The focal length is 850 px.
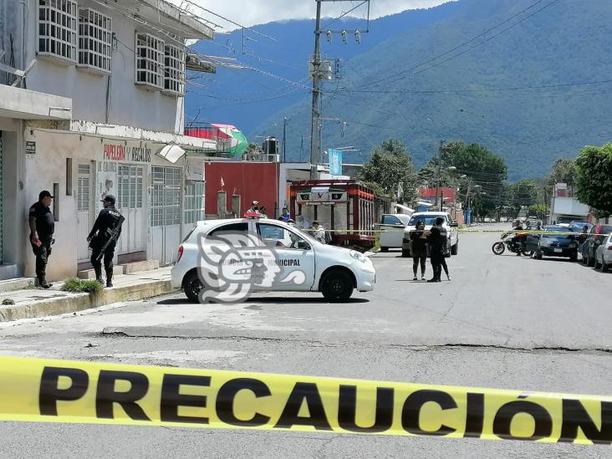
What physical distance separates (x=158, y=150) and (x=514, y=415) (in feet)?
64.0

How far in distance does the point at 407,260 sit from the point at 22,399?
29.2 metres

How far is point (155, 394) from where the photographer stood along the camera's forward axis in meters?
4.12

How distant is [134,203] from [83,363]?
17.8 meters

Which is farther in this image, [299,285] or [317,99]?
[317,99]

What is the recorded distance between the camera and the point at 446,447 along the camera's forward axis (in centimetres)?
586

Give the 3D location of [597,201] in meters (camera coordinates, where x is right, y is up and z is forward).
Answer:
(15.00, 1.46, 43.84)

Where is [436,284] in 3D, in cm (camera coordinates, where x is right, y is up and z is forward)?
(315, -134, 2061)

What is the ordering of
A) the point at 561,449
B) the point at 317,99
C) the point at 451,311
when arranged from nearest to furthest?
the point at 561,449 → the point at 451,311 → the point at 317,99

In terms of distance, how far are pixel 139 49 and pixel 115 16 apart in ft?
5.89

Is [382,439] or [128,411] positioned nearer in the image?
[128,411]

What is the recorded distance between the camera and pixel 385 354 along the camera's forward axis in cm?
942

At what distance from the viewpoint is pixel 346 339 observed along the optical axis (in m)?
10.5

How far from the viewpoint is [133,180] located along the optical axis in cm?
2166

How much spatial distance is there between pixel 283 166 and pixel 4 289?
115 feet

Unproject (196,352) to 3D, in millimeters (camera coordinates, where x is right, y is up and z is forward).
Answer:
(-1198, -1349, 9352)

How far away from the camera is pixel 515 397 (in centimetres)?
394

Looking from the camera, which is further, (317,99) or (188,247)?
(317,99)

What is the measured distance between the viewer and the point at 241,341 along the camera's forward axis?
10.2 m

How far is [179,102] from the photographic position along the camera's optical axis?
985 inches

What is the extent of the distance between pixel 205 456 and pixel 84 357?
377 centimetres

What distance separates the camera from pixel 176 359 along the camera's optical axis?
885 cm

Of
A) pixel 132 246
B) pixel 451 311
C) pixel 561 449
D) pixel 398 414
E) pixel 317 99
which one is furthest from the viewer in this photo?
pixel 317 99
